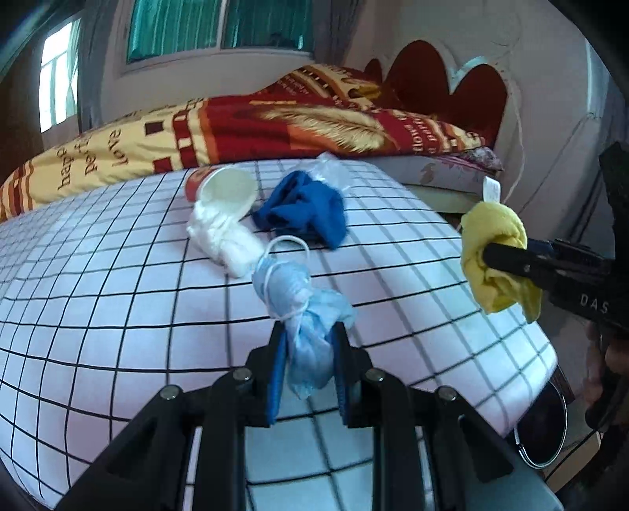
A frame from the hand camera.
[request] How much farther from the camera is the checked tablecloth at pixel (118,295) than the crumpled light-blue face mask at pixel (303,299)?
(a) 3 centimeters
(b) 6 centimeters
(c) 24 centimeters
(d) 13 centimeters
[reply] b
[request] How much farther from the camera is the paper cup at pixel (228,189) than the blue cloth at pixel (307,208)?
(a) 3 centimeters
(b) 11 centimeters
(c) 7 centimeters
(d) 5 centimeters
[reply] a
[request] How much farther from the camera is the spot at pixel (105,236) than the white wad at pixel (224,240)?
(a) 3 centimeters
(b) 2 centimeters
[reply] a
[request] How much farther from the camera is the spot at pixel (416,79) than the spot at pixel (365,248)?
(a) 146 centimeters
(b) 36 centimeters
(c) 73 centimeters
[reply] c
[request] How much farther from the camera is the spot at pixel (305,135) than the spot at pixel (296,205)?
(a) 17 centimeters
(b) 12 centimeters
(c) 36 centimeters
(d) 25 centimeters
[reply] d
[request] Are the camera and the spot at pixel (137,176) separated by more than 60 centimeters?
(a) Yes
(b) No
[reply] b
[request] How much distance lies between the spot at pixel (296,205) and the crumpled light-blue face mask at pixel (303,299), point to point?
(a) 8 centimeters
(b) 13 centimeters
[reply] b
